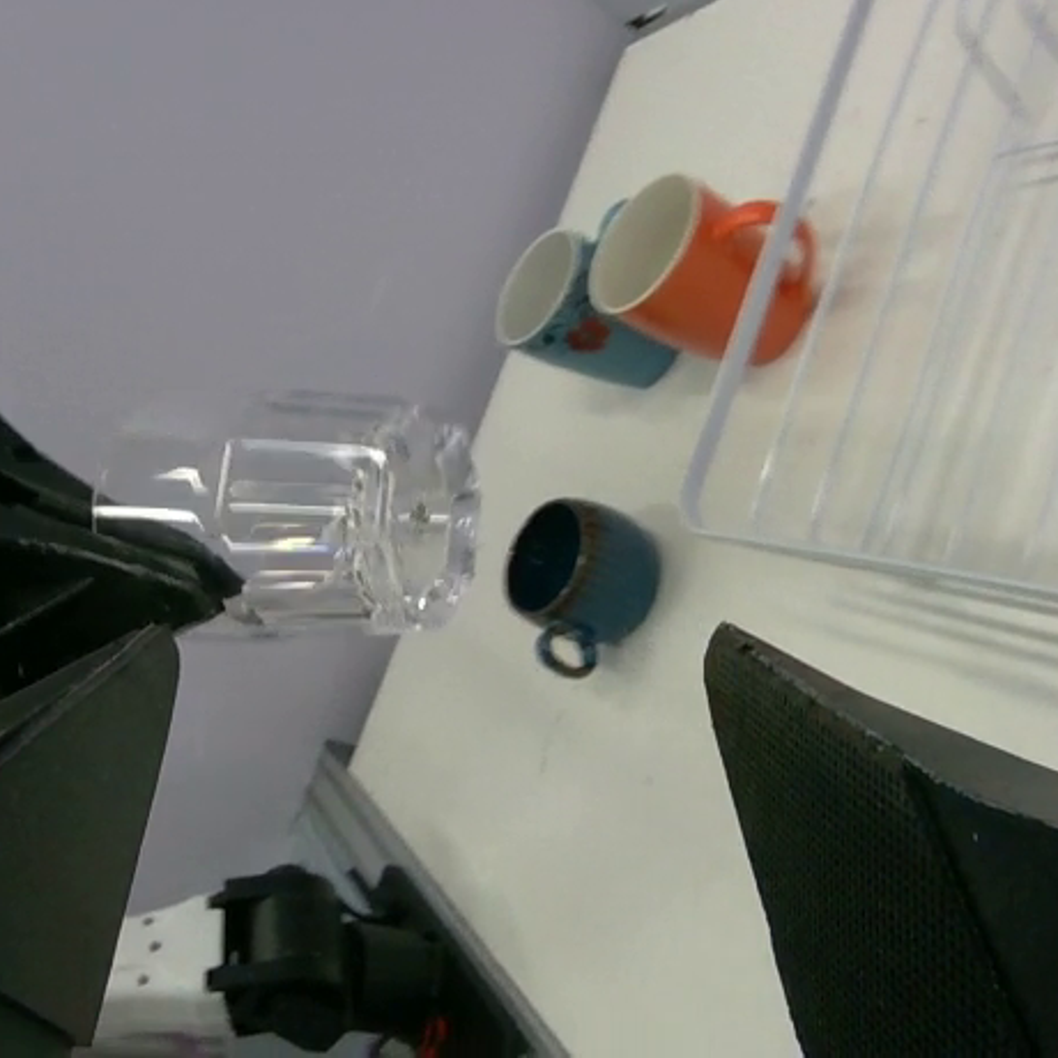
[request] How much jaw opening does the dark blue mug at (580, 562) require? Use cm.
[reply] About 9.2 cm across.
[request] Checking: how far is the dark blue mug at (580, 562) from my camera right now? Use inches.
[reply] Maybe 19.8 in.
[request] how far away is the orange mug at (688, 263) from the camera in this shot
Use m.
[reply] The orange mug at (688, 263) sits about 0.451 m away.
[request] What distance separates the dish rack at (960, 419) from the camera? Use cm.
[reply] I'd say 39.9 cm.
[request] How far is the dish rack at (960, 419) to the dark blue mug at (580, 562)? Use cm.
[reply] About 19.8 cm apart.
